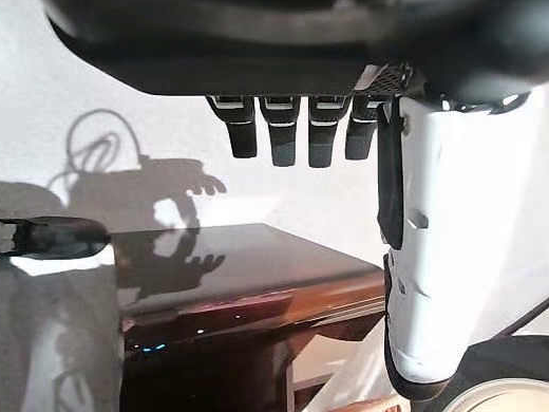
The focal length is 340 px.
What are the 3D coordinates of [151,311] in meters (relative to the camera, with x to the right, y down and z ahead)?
(-0.091, 0.078, 0.269)

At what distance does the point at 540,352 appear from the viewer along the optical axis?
0.436m

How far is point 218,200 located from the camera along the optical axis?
667 mm

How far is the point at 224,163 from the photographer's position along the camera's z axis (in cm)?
67.9

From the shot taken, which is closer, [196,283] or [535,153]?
[196,283]

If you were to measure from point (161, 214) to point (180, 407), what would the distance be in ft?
1.257

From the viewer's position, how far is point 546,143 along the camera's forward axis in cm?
121.5

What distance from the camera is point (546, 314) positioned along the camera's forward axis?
1020 millimetres

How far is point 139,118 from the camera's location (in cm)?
62.1

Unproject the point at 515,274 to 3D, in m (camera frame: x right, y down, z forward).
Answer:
(0.785, 0.223, 1.057)

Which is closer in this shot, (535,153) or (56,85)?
(56,85)

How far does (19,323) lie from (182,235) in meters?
0.247

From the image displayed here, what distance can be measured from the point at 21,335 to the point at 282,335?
0.434m

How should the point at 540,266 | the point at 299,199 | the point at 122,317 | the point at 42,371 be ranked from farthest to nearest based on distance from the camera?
the point at 540,266 → the point at 299,199 → the point at 42,371 → the point at 122,317

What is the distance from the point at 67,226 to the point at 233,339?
382 millimetres

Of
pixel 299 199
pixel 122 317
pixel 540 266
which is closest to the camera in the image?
pixel 122 317

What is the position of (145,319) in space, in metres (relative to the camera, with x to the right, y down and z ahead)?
(-0.091, 0.081, 0.258)

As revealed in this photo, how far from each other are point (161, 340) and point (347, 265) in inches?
8.05

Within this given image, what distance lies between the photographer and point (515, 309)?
1038mm

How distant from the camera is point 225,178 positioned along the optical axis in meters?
0.678

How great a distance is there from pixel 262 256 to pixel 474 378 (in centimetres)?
34.6

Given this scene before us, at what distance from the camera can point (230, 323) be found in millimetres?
277

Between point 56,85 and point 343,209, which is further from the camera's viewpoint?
point 343,209
